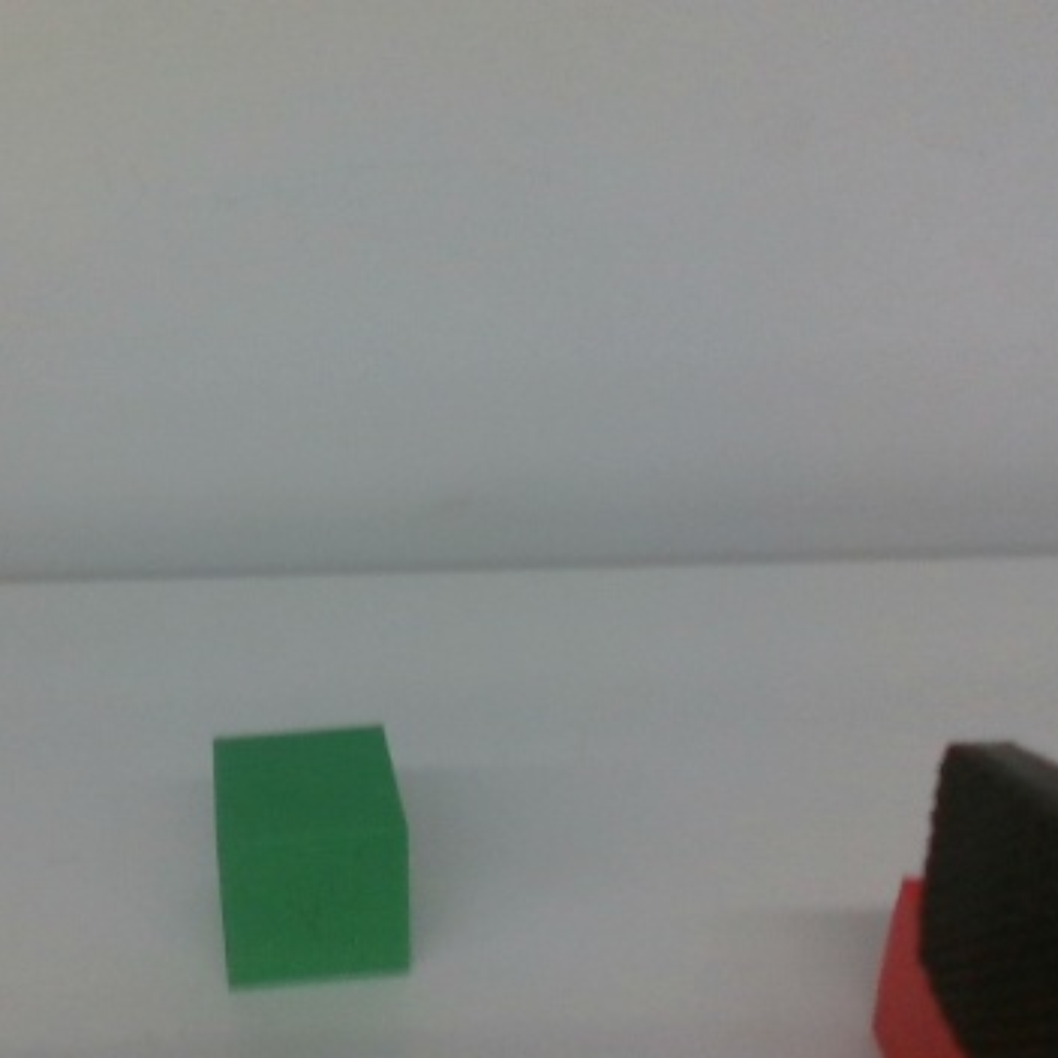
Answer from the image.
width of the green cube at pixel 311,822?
5 cm
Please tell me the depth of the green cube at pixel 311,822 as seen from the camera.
35 cm
